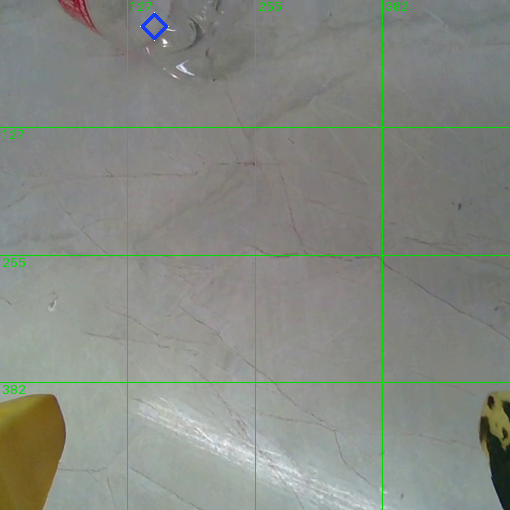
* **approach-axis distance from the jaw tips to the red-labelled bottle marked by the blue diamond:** 162 mm
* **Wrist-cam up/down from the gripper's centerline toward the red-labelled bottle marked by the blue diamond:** up
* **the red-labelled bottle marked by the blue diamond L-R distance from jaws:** left by 55 mm
